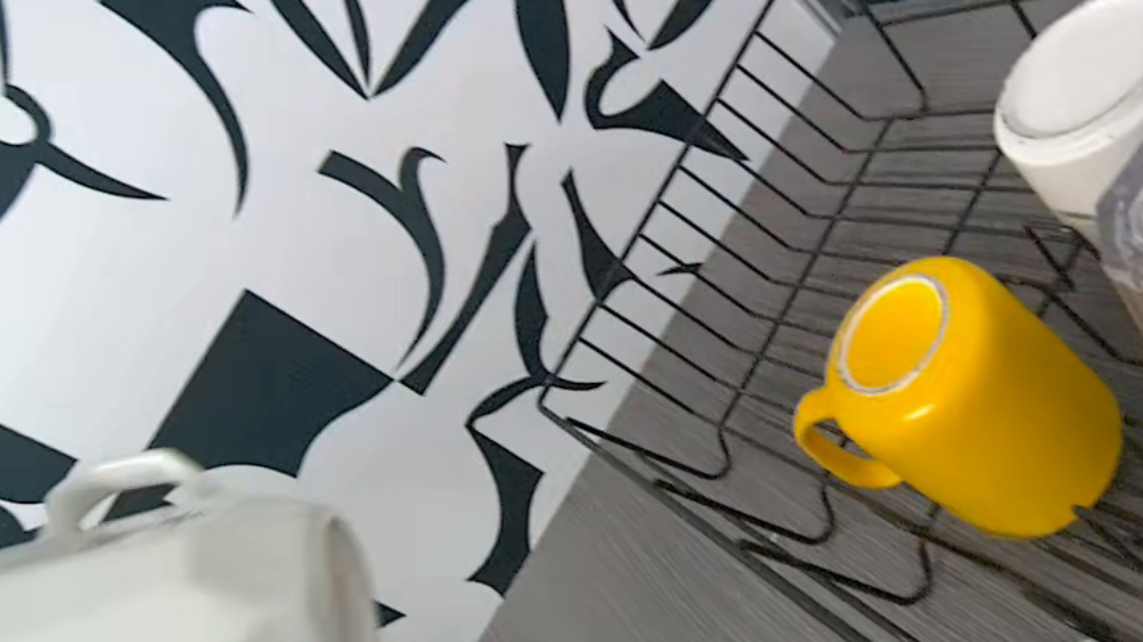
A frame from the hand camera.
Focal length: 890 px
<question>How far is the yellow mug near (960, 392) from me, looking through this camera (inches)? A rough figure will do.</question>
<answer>13 inches</answer>
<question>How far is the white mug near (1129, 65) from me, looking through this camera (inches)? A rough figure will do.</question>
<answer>13 inches</answer>
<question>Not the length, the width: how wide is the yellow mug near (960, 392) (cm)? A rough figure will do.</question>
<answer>8 centimeters</answer>
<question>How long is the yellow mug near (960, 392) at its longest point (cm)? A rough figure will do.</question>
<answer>13 centimeters</answer>
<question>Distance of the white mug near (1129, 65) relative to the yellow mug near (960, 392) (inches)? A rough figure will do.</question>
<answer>5 inches</answer>
